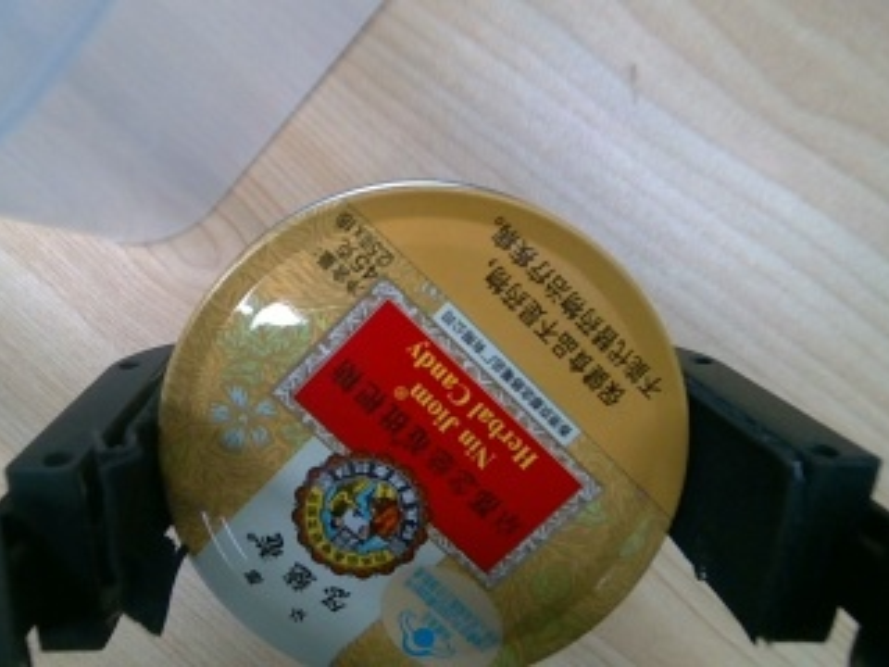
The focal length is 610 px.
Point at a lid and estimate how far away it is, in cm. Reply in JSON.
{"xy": [426, 393], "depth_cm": 7.5}
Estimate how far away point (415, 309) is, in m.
0.074
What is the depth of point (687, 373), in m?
0.085
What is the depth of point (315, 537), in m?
0.077
